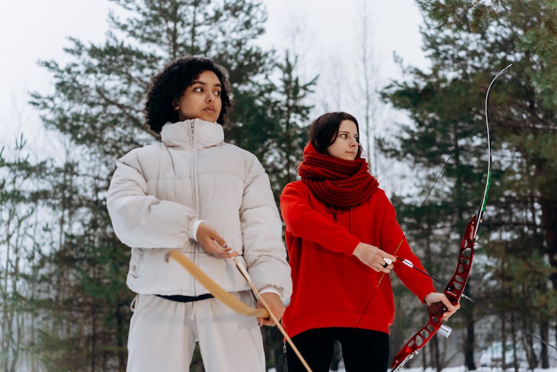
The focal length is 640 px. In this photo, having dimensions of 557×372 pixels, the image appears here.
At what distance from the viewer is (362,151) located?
2588 mm

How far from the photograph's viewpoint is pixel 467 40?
10789mm

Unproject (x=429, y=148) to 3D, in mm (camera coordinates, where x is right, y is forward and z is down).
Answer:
(2800, 11828, -701)

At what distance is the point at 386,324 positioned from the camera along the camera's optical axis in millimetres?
2264

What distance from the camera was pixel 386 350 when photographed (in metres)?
2.25

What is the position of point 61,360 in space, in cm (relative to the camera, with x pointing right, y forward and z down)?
(-357, 1051, 286)

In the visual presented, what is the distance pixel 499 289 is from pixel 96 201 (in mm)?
8207

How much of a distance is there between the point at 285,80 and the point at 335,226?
8572mm

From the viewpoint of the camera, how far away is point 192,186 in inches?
72.0

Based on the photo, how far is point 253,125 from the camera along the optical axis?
1009cm

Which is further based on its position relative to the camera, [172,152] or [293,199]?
[293,199]

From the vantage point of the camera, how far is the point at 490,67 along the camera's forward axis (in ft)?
33.8

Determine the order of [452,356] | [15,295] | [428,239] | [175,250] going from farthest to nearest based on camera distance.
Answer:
[452,356] > [428,239] > [15,295] > [175,250]

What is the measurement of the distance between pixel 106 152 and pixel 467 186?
6170 mm

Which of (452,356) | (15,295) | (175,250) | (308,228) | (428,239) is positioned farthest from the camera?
(452,356)

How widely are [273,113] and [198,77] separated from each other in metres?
8.55

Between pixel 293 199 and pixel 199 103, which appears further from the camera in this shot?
pixel 293 199

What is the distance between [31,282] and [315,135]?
9.36m

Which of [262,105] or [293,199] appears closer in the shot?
[293,199]

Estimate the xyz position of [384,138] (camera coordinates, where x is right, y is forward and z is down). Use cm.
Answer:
(206, 1239, -92)

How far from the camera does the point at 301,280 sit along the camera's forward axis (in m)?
2.33

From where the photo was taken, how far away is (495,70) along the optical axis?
988 cm

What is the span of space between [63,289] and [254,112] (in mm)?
4524
